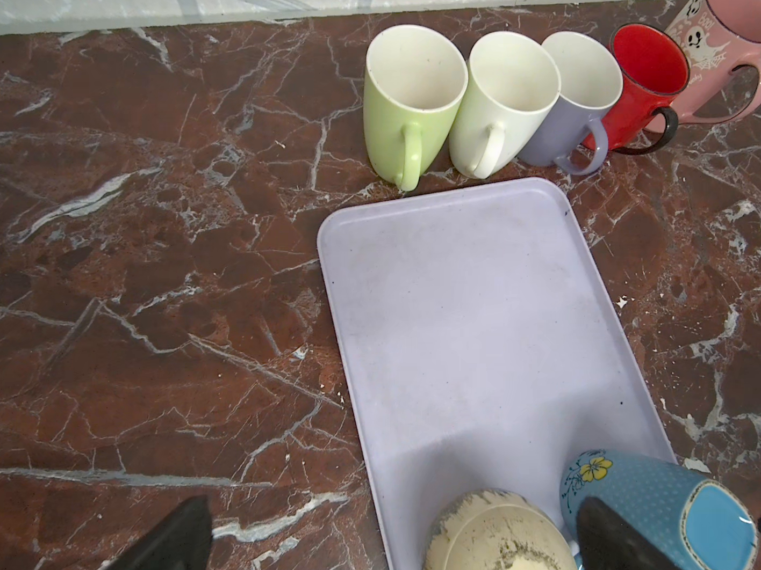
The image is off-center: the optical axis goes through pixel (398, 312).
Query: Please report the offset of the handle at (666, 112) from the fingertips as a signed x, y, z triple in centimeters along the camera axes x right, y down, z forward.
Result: (26.6, -23.6, 26.2)
